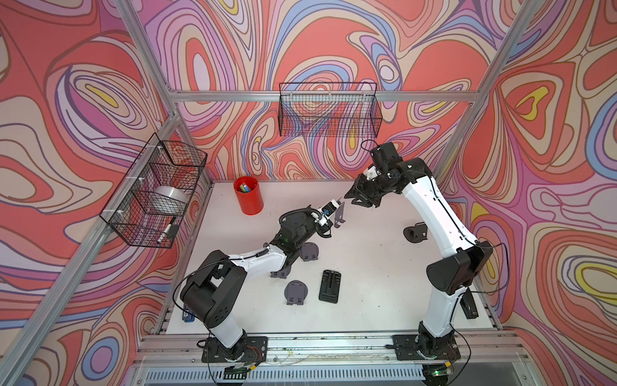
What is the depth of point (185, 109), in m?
0.957
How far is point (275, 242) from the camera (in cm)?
68.2
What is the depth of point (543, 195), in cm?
67.1
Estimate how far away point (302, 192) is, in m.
1.232
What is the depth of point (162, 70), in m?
0.838
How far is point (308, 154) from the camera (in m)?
1.156
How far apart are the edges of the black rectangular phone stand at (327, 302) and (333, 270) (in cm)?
11.3
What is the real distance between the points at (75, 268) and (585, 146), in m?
1.231
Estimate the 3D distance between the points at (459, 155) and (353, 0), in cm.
75.4
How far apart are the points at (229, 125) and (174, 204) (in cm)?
46.3
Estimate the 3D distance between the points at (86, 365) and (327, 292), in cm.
67.0
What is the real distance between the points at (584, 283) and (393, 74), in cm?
82.4
